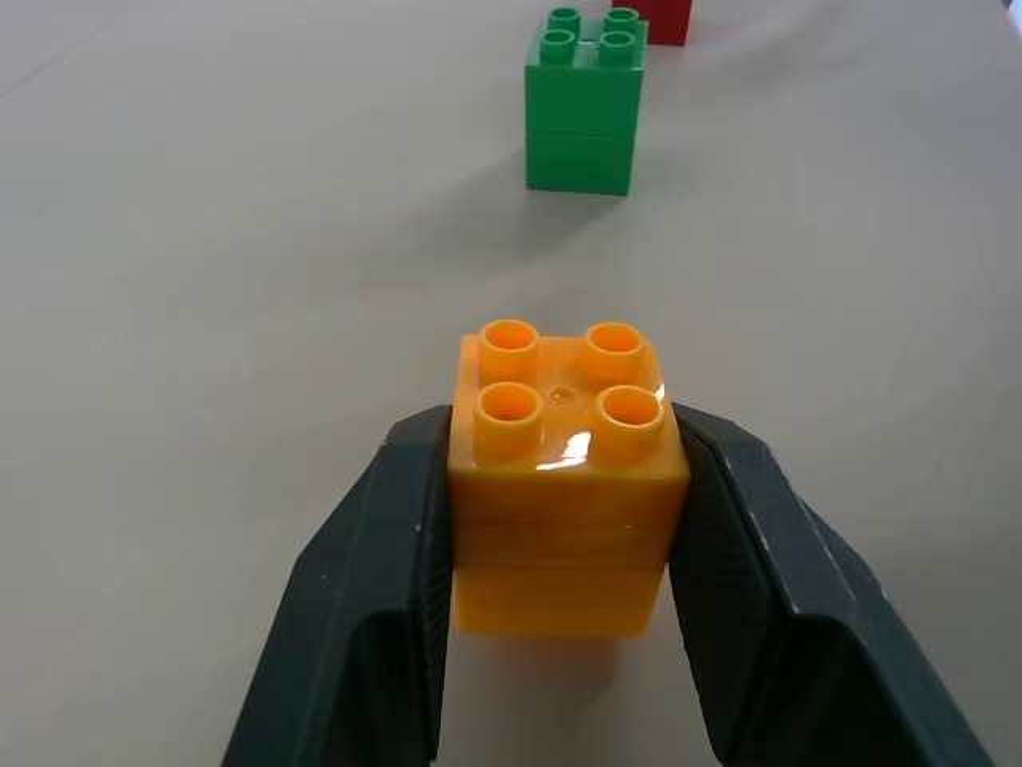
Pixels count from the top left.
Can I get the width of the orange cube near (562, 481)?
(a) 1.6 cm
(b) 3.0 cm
b
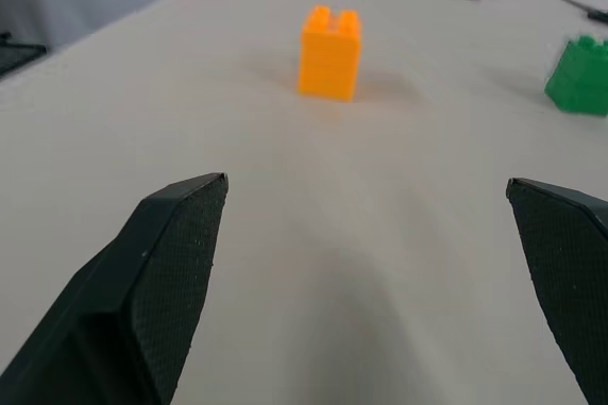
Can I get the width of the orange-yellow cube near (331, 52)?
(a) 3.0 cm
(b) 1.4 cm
a
